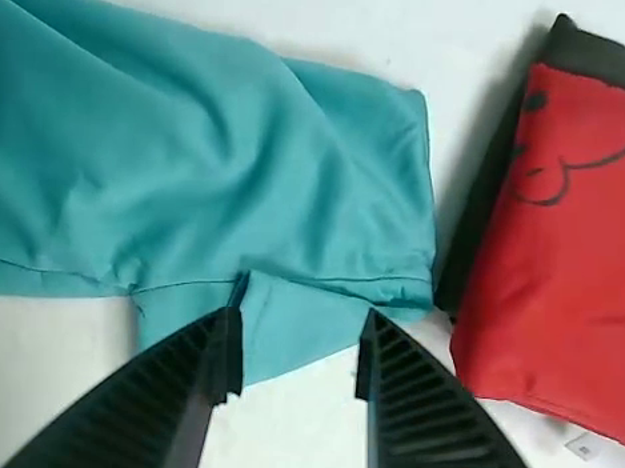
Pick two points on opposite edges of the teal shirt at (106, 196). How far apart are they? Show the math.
Actual size ≈ 12.5 cm
Edges: (75, 295), (163, 18)
Apparent size = √((163 − 75)² + (295 − 18)²) = 291 px
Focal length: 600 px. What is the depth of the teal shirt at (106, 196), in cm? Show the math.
Distance = focal length × actual size / apparent size = 600 × 12.5 / 291 = 25.8 cm
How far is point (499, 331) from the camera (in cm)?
23.9
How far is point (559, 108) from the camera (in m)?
0.25
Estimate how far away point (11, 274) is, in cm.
26.3
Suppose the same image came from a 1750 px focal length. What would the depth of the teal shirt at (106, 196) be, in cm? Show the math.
Distance = focal length × actual size / apparent size = 1750 × 12.5 / 291 = 75.2 cm
